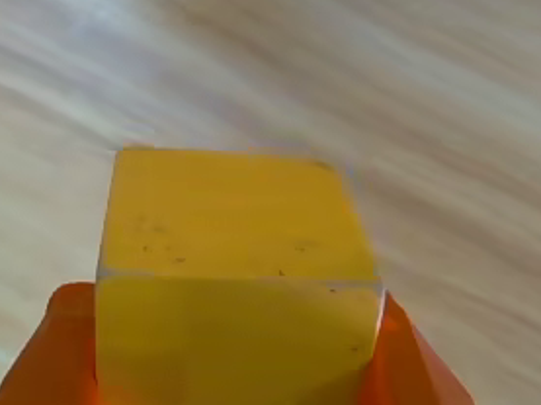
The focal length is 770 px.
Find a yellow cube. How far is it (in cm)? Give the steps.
Pixel: (239, 284)
Edges: (95, 307), (378, 322)
Size in pixels = √((378 − 95)² + (322 − 307)²) = 283 px
Physical size ≈ 4.3 cm
Depth = focal length × physical size / size in pixels = 770 × 4.3 / 283 = 11.7 cm
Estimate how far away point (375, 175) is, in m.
0.238
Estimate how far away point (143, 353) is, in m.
0.120
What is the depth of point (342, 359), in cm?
12.1
